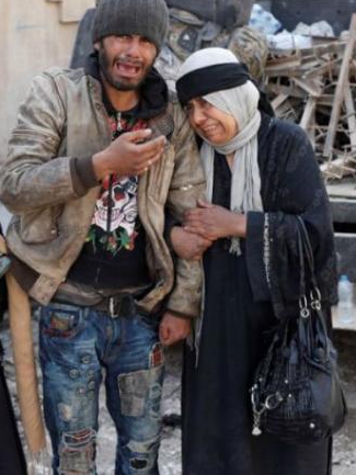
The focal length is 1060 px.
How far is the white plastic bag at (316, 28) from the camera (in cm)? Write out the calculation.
Edges: (291, 31), (334, 31)
Real size ≈ 24.4 cm
Size in the image = 334 − 291 = 43 px
Distance = focal length × real size ÷ size in the image = 1060 × 24.4 ÷ 43 = 601.5 cm
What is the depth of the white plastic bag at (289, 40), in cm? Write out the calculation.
Edges: (268, 40), (312, 40)
Real size ≈ 23.5 cm
Size in the image = 312 − 268 = 44 px
Distance = focal length × real size ÷ size in the image = 1060 × 23.5 ÷ 44 = 566.1 cm
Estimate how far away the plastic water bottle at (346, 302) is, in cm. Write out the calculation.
Edges: (345, 274), (345, 324)
Real size ≈ 21.0 cm
Size in the image = 324 − 274 = 50 px
Distance = focal length × real size ÷ size in the image = 1060 × 21.0 ÷ 50 = 445.2 cm
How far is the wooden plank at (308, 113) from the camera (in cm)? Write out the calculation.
Edges: (313, 96), (303, 129)
Real size ≈ 16.3 cm
Size in the image = √((313 − 303)² + (129 − 96)²) = 34 px
Distance = focal length × real size ÷ size in the image = 1060 × 16.3 ÷ 34 = 508.2 cm
